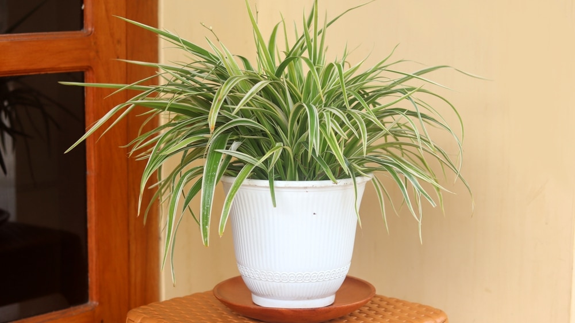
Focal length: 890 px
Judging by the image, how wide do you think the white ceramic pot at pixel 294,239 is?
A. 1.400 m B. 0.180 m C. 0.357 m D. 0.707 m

B

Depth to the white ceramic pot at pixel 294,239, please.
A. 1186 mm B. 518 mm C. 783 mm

A

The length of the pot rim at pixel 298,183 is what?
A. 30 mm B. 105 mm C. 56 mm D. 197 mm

D

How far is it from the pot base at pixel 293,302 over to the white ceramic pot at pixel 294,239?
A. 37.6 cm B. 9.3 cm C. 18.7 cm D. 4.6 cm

B

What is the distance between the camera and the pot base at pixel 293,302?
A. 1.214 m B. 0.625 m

A

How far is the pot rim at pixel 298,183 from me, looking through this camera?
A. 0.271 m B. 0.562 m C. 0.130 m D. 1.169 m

D

